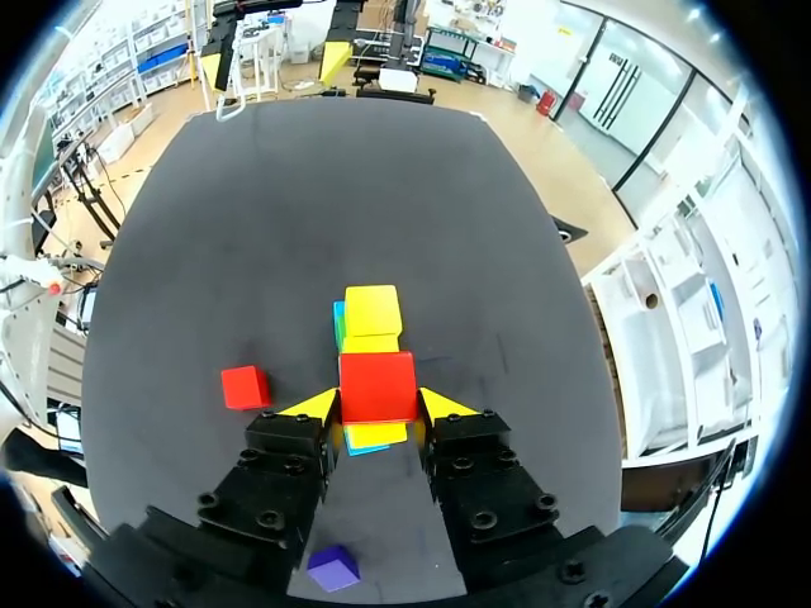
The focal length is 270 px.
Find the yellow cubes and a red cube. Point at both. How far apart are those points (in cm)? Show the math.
Yellow cubes: at (374, 310), depth ≈ 15.3 cm
Red cube: at (376, 386), depth ≈ 10.9 cm
Gap in the image plane ≈ 3.0 cm
Depth gap = 15.3 - 10.9 = 4.4 cm
Total distance = sqrt(gap in the image plane^2 + depth gap^2) = sqrt(3.0^2 + 4.4^2) = 5.3 cm
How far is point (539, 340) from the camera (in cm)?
26.4
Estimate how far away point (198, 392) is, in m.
0.184
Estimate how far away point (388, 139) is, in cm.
38.6
